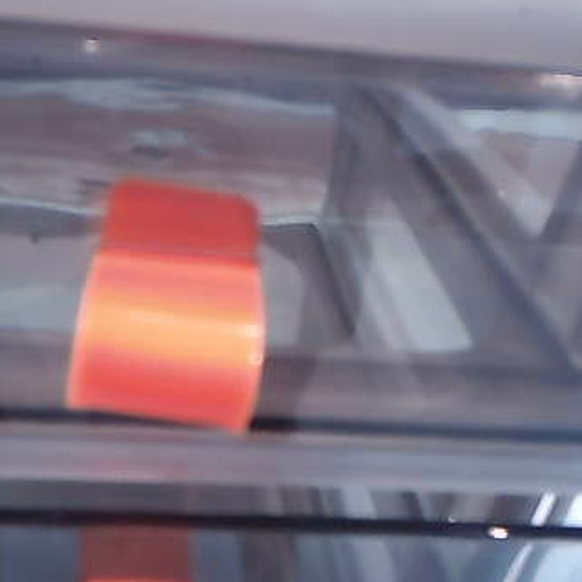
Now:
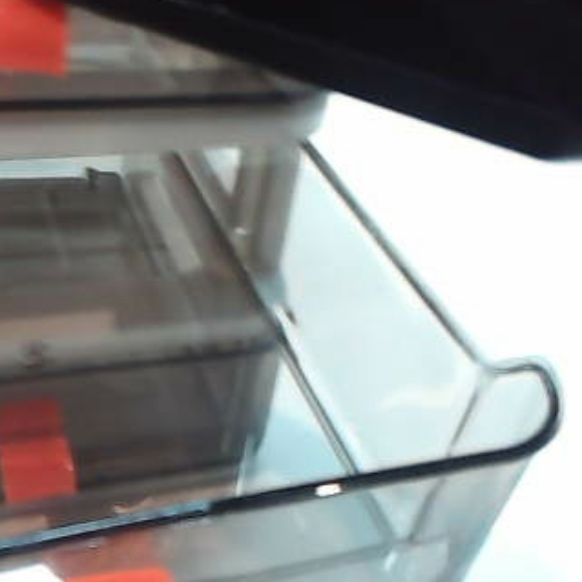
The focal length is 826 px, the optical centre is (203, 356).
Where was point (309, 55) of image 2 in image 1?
moved
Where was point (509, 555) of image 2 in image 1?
out of view
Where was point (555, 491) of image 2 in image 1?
out of view
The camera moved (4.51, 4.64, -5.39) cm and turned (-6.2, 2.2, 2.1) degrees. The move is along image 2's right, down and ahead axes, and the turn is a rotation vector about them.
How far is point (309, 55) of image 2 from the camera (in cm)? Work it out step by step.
In image 1: it moved, so can't triangulate
Estimated depth ≈ 10.7 cm
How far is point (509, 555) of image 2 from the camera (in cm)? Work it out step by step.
In image 1: out of view, so can't triangulate
Estimated depth ≈ 21.7 cm
